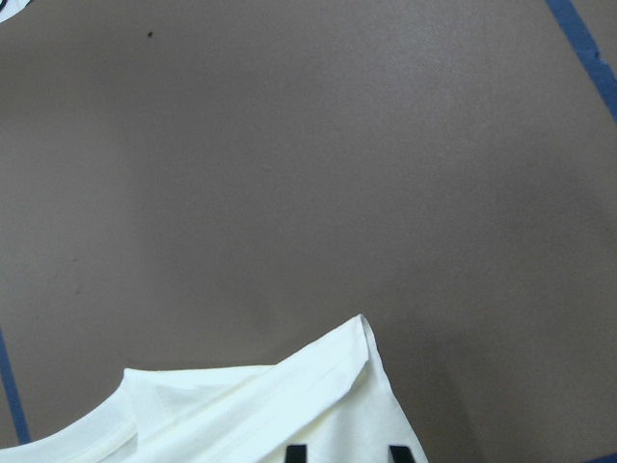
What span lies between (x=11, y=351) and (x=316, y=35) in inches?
11.47

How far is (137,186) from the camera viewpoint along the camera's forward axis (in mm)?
289

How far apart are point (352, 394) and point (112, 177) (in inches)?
8.07

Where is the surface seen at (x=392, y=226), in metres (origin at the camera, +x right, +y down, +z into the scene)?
(0.045, -0.002, 0.240)

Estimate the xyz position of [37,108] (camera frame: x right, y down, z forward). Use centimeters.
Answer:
(-19.5, -8.7, 31.8)

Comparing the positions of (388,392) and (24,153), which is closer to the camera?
(388,392)

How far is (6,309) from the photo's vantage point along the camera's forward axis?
1.014ft

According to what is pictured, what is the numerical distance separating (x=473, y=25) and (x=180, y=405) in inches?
10.54

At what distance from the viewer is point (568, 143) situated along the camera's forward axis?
8.65 inches

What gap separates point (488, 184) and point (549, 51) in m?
0.074

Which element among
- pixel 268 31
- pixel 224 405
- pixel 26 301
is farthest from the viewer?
pixel 26 301

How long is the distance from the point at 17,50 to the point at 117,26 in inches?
3.43

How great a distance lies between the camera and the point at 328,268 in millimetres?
248

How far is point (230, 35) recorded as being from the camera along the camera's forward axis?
28.0 centimetres

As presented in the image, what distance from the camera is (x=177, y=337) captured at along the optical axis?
10.64 inches

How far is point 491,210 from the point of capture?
227 mm

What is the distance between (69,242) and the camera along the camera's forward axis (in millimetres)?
299

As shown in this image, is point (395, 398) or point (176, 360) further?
point (176, 360)

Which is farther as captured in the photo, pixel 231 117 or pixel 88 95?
pixel 88 95

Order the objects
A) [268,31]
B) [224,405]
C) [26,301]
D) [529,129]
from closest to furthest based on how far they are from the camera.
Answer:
1. [529,129]
2. [224,405]
3. [268,31]
4. [26,301]

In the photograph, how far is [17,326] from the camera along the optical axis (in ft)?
1.001

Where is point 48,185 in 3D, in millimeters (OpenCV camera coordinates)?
(-181, -31, 309)

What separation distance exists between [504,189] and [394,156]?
5.9cm
